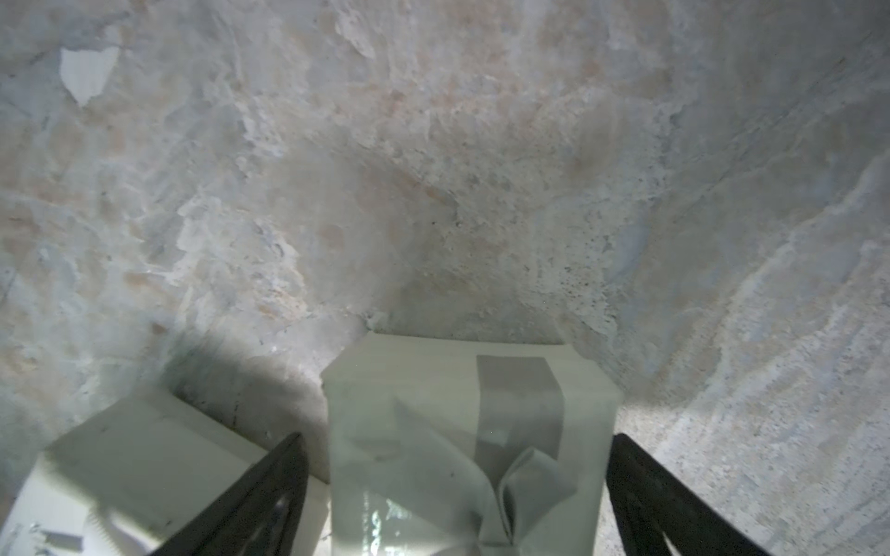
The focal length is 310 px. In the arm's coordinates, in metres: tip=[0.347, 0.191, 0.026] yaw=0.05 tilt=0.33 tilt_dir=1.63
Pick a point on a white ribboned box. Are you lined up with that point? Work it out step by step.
White ribboned box: at (471, 431)
Spot straight below the gripper: (454, 452)
Error right in the image: about 0.004 m
Error up in the image: about 0.020 m
Image right, in the arm's axes = (cos(yaw), sin(yaw)) = (cos(0.05), sin(0.05)) = (0.999, 0.050)
Image up, in the arm's axes = (-sin(yaw), cos(yaw)) = (-0.050, 0.999)
Move = error right * image right + error up * image up = 0.004 * (0.999, 0.050) + 0.020 * (-0.050, 0.999) = (0.003, 0.020) m
New position = tip + move = (0.347, 0.191) + (0.003, 0.020) = (0.350, 0.211) m
Distance to move = sqrt(0.003^2 + 0.020^2) = 0.02022 m
Lined up (within 0.02 m)? 0.02022 >= 0.02, so no
